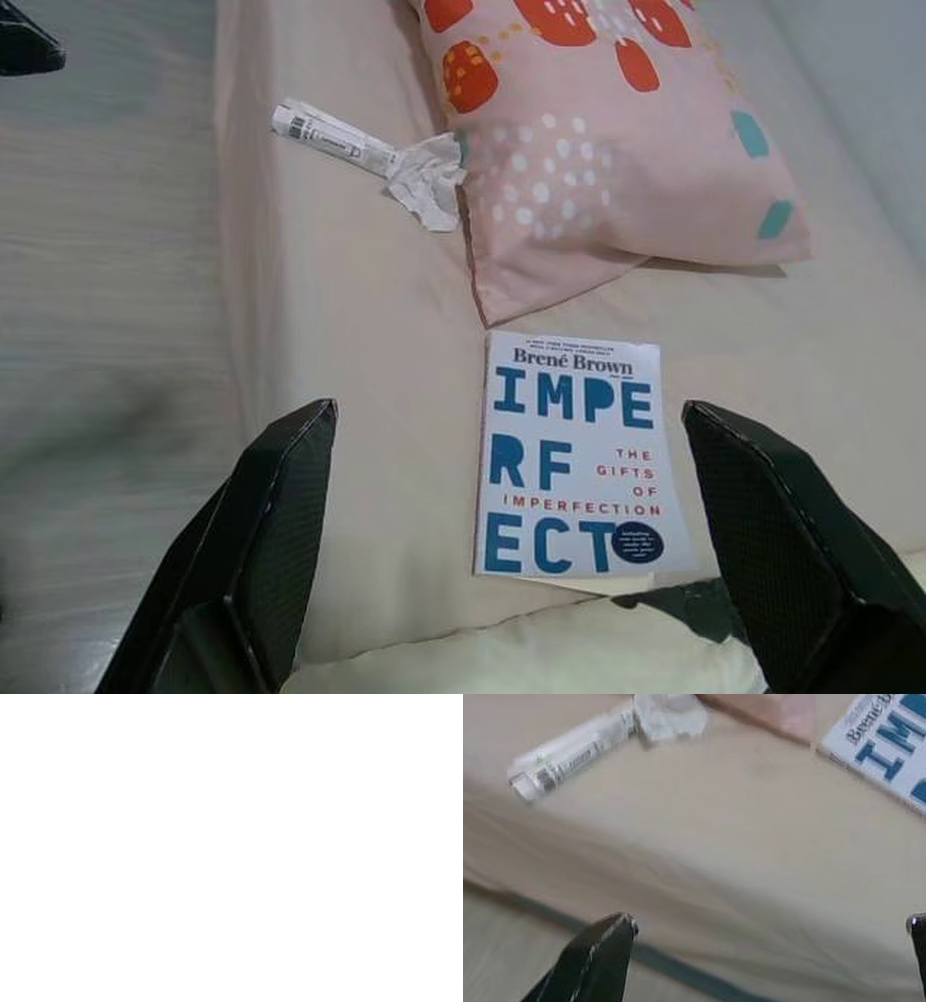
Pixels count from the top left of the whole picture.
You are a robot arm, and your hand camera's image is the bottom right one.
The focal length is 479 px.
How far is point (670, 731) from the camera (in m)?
0.45
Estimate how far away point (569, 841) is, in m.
0.42
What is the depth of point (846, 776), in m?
0.46
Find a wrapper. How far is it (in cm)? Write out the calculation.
Location: (603, 733)
Opposite edges: (511, 788), (635, 718)
Apparent size = sqrt((635 - 511)^2 + (788 - 718)^2) = 142 px
Physical size ≈ 12.6 cm
Depth = focal length * physical size / apparent size = 479 * 12.6 / 142 = 42.5 cm
